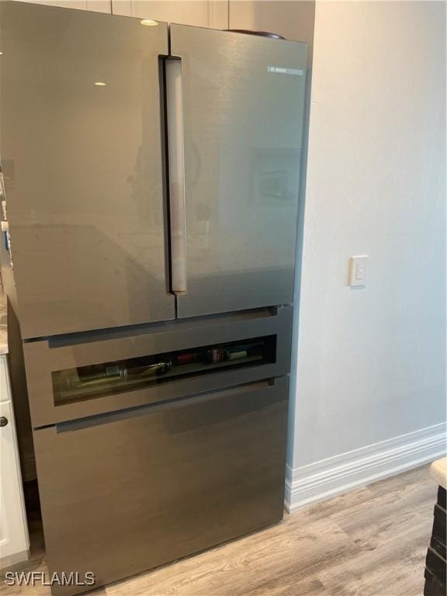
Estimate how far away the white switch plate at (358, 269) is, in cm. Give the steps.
Edges: (359, 255), (356, 287)
True size ≈ 13.4 cm
Size in pixels = √((359 - 356)² + (287 - 255)²) = 32 px
Focal length ≈ 450 px
Depth = focal length · true size / size in pixels = 450 · 13.4 / 32 = 188.4 cm
